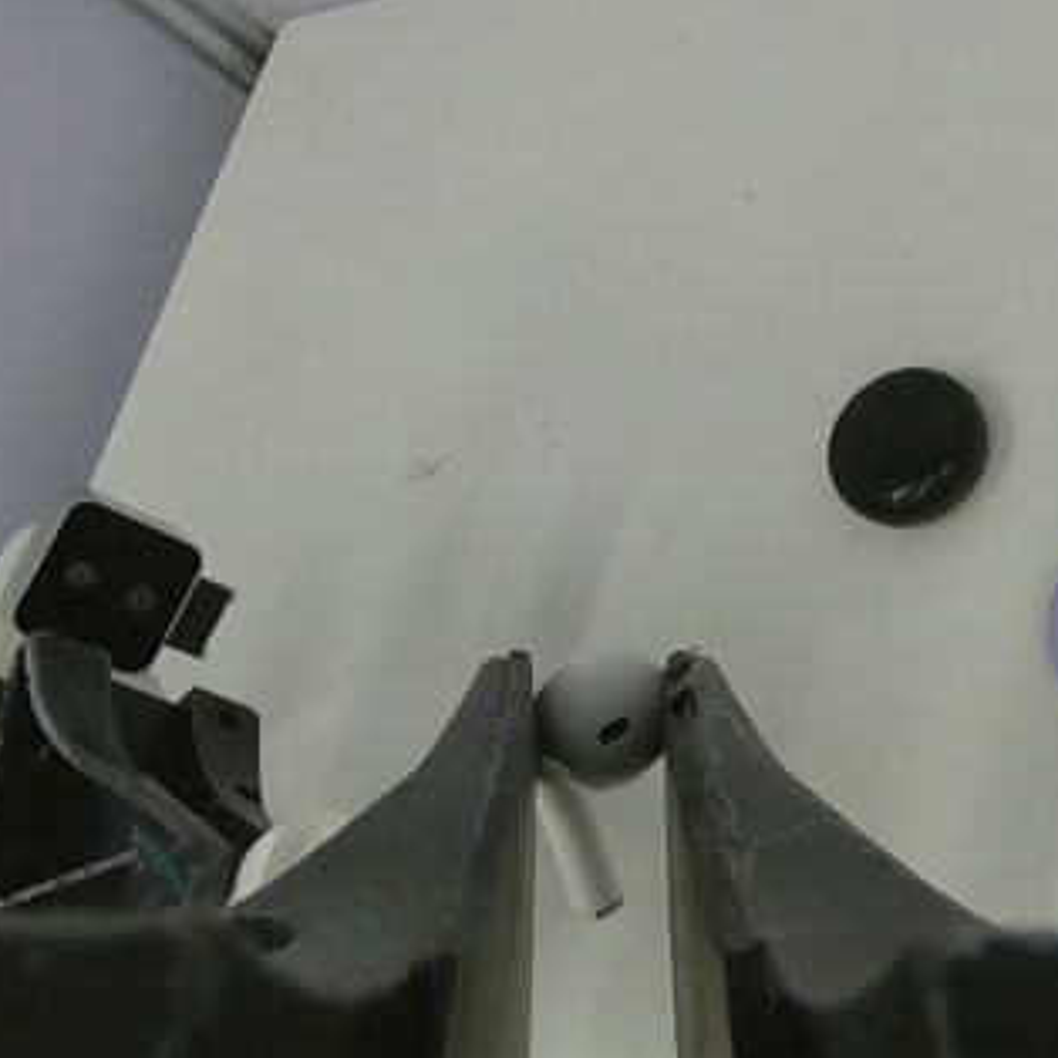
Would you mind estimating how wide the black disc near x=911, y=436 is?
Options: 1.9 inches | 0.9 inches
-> 1.9 inches
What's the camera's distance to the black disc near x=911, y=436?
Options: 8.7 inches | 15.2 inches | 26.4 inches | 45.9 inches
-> 15.2 inches
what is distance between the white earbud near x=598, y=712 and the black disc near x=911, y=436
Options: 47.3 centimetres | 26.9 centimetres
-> 26.9 centimetres
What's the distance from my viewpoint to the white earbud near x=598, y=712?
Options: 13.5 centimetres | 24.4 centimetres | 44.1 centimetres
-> 13.5 centimetres
